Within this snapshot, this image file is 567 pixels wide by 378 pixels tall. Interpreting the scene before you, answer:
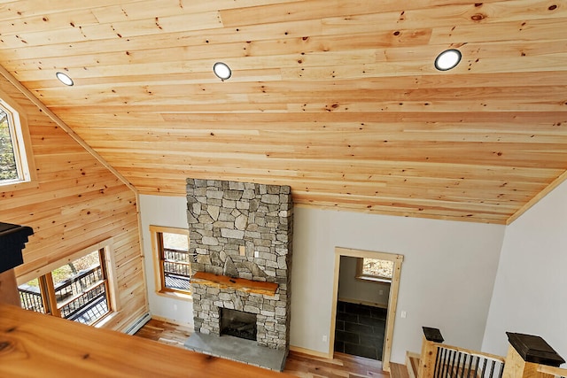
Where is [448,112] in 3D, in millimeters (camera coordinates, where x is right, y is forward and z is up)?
(1478, 2555, 682)

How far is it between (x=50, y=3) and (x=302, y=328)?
5446 mm

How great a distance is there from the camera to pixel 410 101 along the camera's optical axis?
249 cm

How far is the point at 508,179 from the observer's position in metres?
3.36

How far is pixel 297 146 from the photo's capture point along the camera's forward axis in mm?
3367

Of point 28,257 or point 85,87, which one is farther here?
point 28,257

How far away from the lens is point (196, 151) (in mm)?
3924

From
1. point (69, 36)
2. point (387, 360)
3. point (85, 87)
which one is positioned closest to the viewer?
point (69, 36)

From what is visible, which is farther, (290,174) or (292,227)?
(292,227)

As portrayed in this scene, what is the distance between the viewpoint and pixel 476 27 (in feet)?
6.06

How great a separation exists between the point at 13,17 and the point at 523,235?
597 cm

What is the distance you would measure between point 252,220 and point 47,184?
114 inches

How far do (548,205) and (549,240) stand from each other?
0.40m

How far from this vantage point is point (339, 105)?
2666 millimetres

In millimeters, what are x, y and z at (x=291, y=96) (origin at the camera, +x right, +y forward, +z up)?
(70, 2646, 862)

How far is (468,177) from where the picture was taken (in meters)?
3.43

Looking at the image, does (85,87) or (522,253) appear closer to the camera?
(85,87)

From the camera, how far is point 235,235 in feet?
16.0

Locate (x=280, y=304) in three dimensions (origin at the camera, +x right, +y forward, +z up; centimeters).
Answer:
(-5, 483, -195)

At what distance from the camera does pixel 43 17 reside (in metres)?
2.32

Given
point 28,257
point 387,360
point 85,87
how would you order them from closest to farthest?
point 85,87
point 28,257
point 387,360

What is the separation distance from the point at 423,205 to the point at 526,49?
102 inches

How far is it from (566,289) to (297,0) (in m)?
3.81
